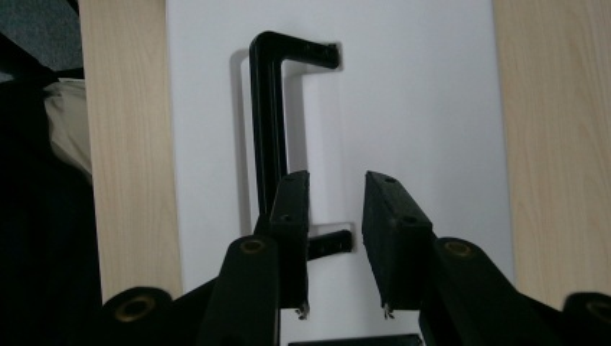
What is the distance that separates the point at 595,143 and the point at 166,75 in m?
0.43

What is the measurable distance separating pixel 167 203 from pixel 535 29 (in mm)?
402

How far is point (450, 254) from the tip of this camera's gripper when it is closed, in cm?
5.1

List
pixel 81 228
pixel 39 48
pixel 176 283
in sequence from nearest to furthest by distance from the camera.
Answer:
pixel 176 283 < pixel 81 228 < pixel 39 48

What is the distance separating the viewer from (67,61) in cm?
94.8

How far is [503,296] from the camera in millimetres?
56

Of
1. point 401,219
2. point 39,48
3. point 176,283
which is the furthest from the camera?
point 39,48

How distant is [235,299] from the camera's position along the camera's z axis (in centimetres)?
5.6

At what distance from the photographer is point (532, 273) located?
30.8cm

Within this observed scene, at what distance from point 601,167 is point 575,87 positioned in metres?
0.08

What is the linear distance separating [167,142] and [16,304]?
9.97 inches

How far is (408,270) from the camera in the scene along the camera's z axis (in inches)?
3.02

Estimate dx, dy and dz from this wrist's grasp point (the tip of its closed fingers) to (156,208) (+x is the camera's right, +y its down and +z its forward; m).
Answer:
(-0.155, 0.026, 0.195)

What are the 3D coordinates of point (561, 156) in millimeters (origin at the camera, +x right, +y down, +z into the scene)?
(255, -17, 308)

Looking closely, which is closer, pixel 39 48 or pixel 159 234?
pixel 159 234

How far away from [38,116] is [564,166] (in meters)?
0.59

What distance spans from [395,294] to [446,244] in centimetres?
1.9

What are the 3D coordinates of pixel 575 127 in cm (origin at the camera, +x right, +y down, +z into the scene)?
(26.9, -4.6, 30.7)

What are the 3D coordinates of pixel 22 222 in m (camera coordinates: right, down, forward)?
(-0.301, 0.052, 0.332)

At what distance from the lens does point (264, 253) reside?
6.9cm

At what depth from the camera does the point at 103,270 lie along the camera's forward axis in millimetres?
306

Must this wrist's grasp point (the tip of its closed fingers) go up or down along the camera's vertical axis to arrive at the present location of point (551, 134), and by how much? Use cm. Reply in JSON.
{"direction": "up", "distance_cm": 4.7}

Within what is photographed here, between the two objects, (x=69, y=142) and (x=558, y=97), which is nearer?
(x=558, y=97)

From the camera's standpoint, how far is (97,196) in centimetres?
30.7

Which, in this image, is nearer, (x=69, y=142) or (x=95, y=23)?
(x=95, y=23)

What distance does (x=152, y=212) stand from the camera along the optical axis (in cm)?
30.7

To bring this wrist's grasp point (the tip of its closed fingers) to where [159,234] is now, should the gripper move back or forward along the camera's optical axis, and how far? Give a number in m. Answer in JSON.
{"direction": "forward", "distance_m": 0.194}
